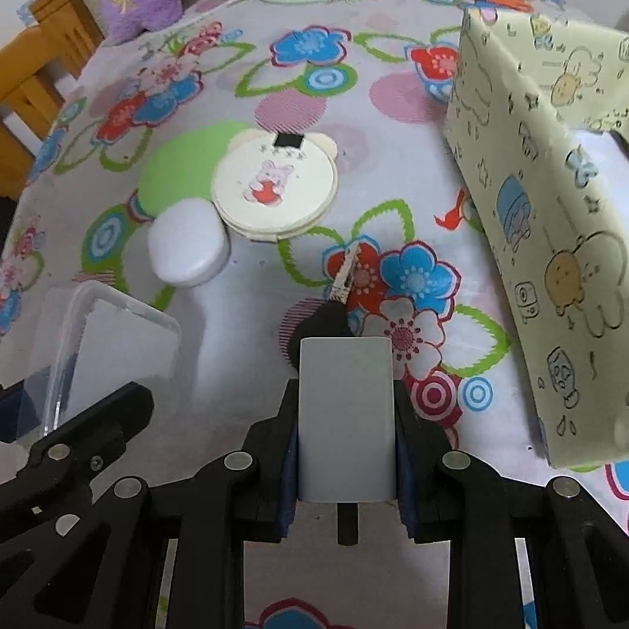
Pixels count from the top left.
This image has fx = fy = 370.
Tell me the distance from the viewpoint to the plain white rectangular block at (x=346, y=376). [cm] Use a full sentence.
Relative to the camera, the plain white rectangular block at (x=346, y=376) sits at a depth of 10 cm.

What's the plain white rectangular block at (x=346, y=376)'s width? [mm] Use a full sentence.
To grasp the plain white rectangular block at (x=346, y=376), the gripper must open about 25 mm.

